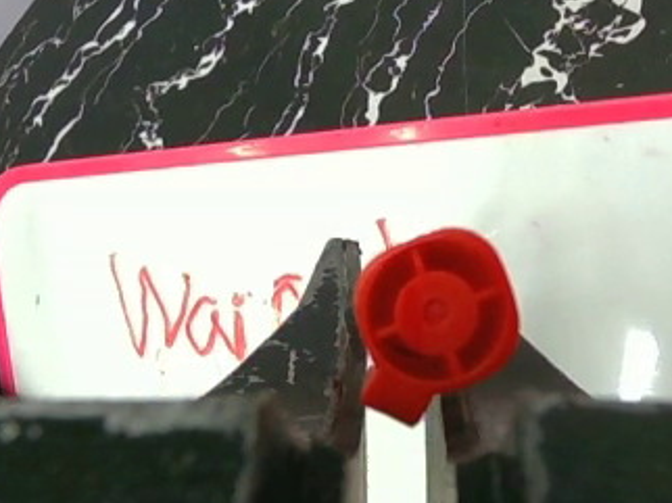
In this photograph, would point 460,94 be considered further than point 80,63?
No

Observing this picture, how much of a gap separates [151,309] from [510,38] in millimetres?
282

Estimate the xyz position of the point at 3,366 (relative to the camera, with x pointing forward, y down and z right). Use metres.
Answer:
(0.305, 0.040, -0.116)

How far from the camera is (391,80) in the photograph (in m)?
0.48

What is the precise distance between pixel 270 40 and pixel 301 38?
1.01 inches

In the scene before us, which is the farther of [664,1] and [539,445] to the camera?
[664,1]

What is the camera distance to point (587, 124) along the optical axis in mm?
193

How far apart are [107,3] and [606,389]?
1.902 feet

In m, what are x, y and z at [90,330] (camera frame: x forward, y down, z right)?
(0.287, 0.026, -0.081)

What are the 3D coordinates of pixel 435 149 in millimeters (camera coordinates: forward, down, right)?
(214, -27, 26)

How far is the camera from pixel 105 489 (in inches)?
1.46

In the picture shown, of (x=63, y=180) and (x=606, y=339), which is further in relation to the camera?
(x=63, y=180)

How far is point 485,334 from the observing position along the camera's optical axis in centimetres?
7.5

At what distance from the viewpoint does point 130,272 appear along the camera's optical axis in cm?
27.4

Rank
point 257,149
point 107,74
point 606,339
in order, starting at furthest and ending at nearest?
point 107,74
point 257,149
point 606,339

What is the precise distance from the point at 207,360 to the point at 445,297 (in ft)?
0.65

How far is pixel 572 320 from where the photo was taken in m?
0.20

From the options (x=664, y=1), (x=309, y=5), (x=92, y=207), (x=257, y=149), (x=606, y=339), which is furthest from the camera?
(x=309, y=5)

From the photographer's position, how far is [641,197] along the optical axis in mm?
190

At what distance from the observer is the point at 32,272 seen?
0.29m

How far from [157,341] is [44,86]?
1.457 feet

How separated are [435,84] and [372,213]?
26.0cm

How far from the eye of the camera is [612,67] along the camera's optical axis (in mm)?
416
